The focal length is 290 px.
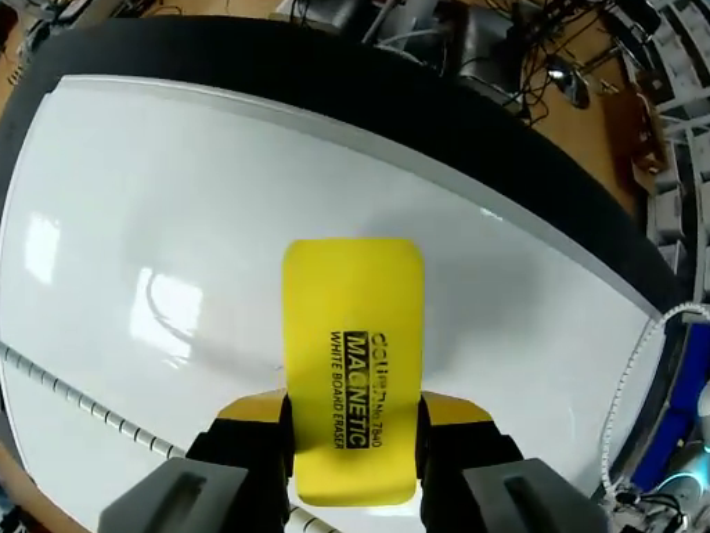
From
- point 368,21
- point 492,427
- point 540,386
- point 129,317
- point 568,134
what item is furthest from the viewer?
point 568,134

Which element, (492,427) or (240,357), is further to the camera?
(240,357)

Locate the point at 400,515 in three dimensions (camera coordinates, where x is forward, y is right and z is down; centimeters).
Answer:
(19.2, 4.2, 22.7)

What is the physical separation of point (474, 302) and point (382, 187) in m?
0.100

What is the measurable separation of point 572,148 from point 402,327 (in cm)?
160.9

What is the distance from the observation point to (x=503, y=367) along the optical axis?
19.7cm

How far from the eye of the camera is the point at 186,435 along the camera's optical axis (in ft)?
0.549

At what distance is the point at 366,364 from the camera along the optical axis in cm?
8.8

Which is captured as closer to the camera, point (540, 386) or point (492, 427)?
point (492, 427)

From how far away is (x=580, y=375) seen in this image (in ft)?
0.695

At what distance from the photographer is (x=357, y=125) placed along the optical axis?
0.585 ft

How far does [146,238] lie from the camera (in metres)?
0.161

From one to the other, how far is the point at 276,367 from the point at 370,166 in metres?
0.142

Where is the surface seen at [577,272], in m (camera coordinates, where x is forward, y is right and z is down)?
(0.206, 0.199, 0.005)

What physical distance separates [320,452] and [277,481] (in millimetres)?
26

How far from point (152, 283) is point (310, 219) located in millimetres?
117

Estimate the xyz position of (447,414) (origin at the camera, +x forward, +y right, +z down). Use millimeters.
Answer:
(79, 29, 46)

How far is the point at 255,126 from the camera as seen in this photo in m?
0.168

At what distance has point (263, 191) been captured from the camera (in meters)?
0.171

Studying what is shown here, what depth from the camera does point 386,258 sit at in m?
0.092

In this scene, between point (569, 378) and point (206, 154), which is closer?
point (206, 154)

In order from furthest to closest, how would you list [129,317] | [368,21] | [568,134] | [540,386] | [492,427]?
[568,134] > [368,21] > [540,386] > [129,317] > [492,427]

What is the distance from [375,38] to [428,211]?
2.634 ft
